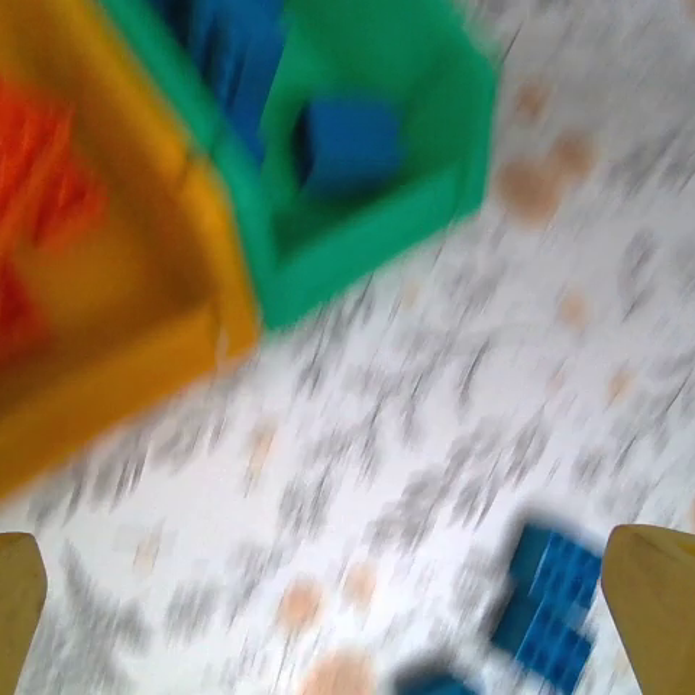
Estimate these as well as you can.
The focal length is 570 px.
The distance between the lens and the blue brick at (559,572) is 24.9 centimetres.
The direct distance between the blue brick at (559,572) and the yellow-orange bin at (148,300) works out to 21.5 centimetres.
Edge to edge, the blue lego at (351,152) spans 4.8 centimetres.
